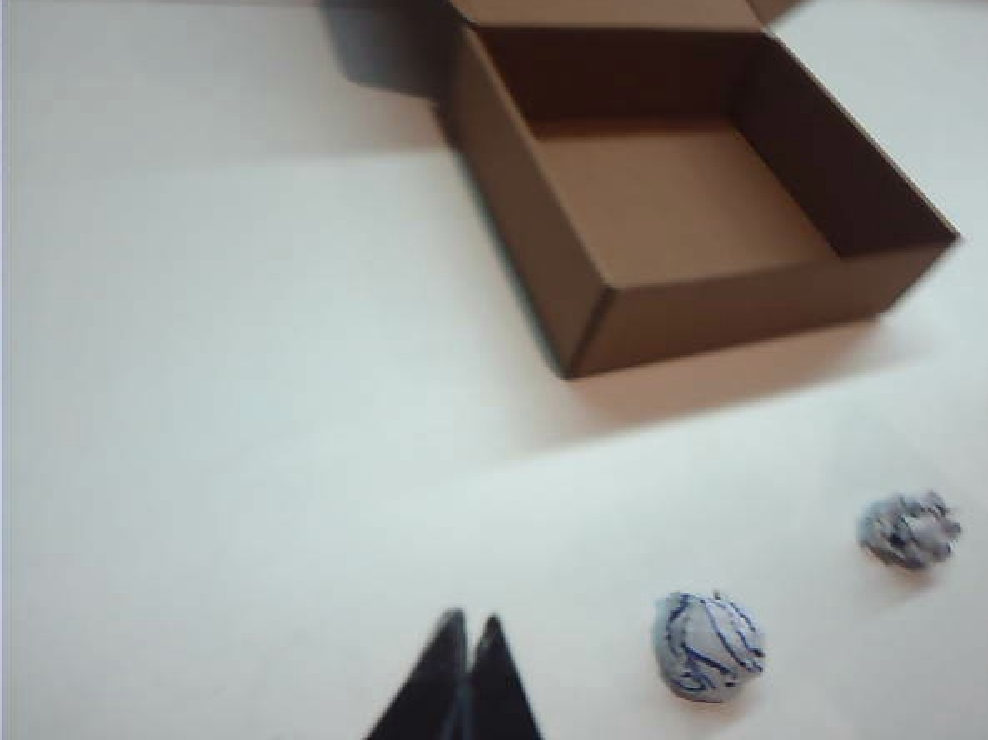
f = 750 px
The distance from the fingertips to the box at column 687, row 197 is 39 cm.
The side-to-side move that centers the gripper on the paper ball at column 708, row 639 is 6 cm to the right.
Moving straight along its axis, the tool tip reaches the level of the paper ball at column 708, row 639 after 11 cm.
